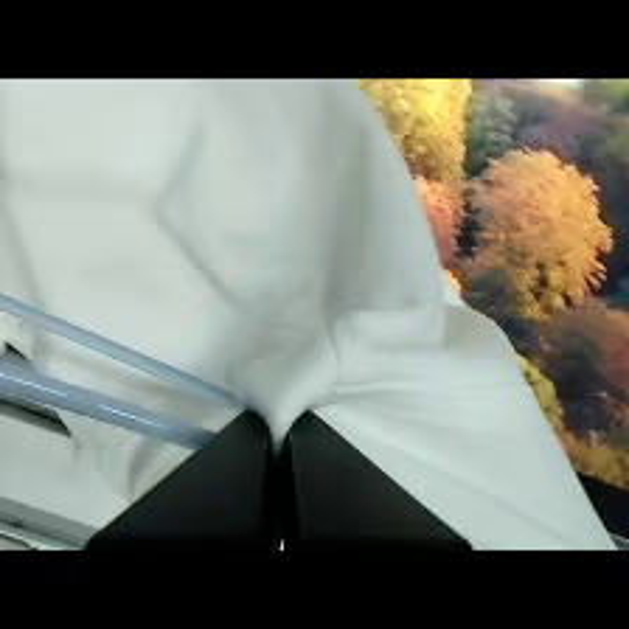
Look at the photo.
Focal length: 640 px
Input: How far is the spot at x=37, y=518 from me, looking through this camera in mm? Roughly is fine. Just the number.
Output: 488
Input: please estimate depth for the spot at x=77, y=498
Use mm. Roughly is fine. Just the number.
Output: 487
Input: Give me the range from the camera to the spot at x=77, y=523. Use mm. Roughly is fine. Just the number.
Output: 491
